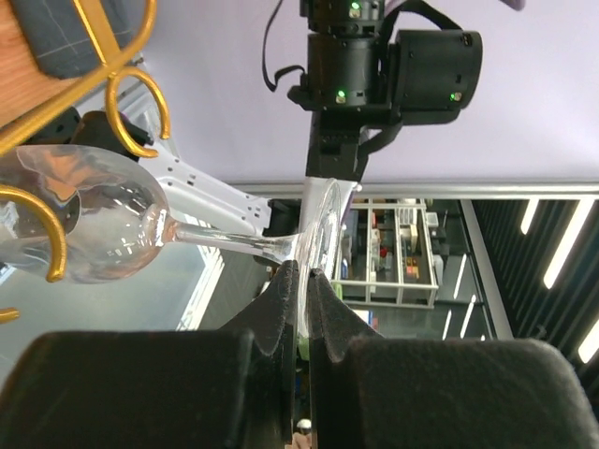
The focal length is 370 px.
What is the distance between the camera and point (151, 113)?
69.4 centimetres

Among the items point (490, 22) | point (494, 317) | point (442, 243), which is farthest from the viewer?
point (442, 243)

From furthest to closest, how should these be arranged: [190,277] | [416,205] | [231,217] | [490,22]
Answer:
[416,205], [190,277], [490,22], [231,217]

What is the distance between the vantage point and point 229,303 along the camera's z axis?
10.812 ft

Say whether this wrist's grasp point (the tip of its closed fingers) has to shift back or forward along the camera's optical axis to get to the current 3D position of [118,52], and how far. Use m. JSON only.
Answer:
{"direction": "back", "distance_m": 0.020}

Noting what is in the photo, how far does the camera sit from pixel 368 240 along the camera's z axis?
17.333 feet

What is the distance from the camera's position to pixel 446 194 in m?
0.73

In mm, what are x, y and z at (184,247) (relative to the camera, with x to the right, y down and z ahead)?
(-279, 45, 847)

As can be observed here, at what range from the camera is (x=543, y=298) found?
3.59 metres

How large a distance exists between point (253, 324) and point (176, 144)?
2.525 ft

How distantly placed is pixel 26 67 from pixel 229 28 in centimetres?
30.2

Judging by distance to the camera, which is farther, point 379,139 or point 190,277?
point 190,277

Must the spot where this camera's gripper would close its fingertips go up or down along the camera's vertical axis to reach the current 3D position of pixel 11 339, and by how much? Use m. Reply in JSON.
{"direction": "down", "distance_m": 0.117}

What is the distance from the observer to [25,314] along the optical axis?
1.491 ft

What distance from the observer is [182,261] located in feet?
2.75

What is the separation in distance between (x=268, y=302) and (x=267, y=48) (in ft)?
2.01

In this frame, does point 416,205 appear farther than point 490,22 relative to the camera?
Yes

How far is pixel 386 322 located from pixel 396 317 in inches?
5.98

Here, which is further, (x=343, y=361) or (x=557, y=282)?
(x=557, y=282)

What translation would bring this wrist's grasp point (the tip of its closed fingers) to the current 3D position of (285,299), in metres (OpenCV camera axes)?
(-0.005, 0.002, -0.047)

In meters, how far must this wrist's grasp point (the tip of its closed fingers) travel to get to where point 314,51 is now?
0.19

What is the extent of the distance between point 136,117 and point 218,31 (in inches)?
8.23

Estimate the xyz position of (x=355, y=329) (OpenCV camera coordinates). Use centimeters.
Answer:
(1.1, 2.3, 8.3)

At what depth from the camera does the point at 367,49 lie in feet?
0.86

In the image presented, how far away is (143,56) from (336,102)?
1.785 feet

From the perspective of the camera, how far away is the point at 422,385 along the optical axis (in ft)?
0.10

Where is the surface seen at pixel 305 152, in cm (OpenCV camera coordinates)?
(0.1, -15.5, 74.6)
